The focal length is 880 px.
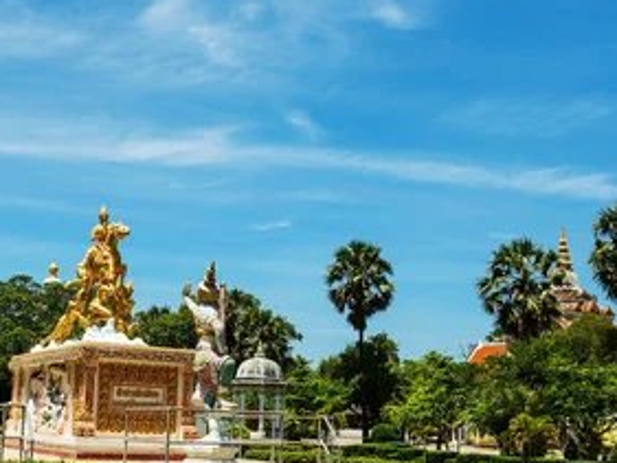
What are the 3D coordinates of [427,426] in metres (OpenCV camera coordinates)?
(5.84, 9.76, 43.85)

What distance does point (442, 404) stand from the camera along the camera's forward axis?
4265 cm

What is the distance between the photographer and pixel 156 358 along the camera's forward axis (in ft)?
77.6

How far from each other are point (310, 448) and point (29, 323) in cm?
3823

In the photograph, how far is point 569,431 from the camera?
38.7 metres

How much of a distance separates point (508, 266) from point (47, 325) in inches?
1350

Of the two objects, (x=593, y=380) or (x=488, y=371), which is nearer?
(x=593, y=380)

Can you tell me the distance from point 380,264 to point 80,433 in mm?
30441

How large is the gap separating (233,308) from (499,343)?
30.5 metres

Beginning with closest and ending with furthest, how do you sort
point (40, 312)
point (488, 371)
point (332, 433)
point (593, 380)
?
point (332, 433), point (593, 380), point (488, 371), point (40, 312)

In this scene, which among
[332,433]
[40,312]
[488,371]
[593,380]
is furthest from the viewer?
[40,312]

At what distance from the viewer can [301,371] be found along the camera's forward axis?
59060mm

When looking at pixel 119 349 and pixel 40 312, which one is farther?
pixel 40 312

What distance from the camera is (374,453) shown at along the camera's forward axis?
131 ft

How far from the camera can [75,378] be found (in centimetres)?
2319

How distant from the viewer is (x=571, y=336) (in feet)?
163

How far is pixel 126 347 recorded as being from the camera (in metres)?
23.0

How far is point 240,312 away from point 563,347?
2454 cm

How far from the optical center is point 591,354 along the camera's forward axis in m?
46.9

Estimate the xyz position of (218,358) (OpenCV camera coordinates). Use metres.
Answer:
(-2.23, 3.14, 21.31)

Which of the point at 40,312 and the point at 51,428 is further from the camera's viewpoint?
the point at 40,312

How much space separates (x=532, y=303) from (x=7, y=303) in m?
38.5

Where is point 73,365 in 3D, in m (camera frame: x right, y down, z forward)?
(-6.41, 3.66, 23.30)
